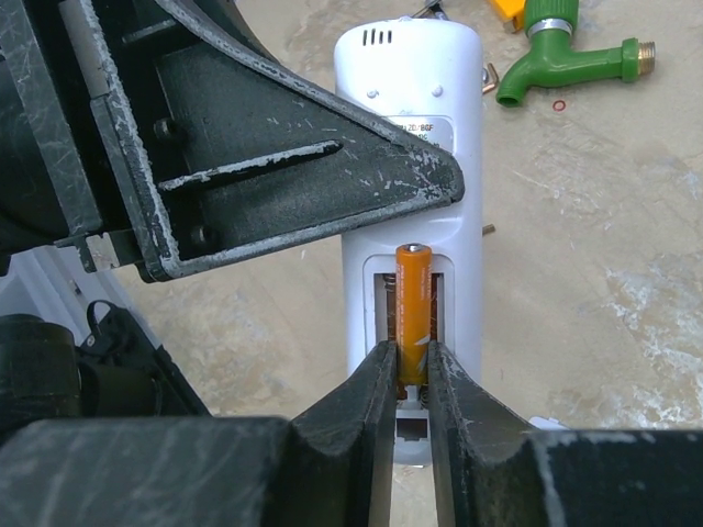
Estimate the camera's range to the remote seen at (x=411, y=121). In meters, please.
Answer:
0.135 m
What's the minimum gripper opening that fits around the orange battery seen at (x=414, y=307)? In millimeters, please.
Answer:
10 mm
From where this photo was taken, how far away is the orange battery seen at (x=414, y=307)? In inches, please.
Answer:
5.3 in
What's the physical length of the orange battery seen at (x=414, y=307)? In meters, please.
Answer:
0.043 m
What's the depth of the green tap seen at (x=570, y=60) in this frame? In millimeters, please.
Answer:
329 mm
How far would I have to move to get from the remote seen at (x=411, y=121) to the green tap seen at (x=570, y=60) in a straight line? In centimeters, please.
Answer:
24.4 cm
